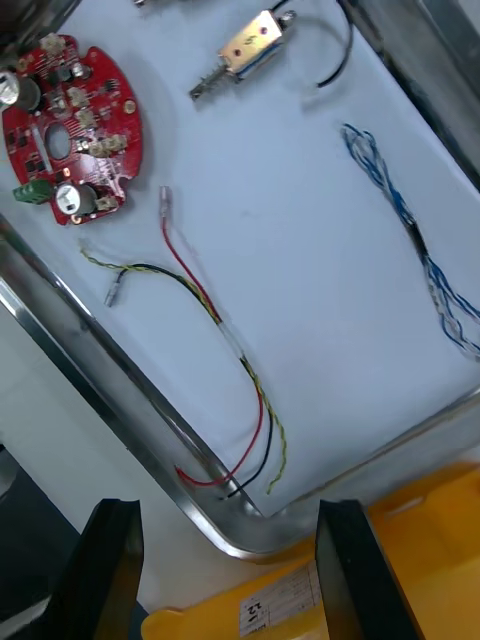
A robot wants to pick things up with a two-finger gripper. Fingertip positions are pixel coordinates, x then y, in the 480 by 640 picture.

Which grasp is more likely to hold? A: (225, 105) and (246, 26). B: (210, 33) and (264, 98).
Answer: B

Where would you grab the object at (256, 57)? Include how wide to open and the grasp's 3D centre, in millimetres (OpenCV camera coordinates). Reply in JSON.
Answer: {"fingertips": [[214, 34], [255, 98]], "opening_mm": 36, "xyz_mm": [2, -127, 196]}

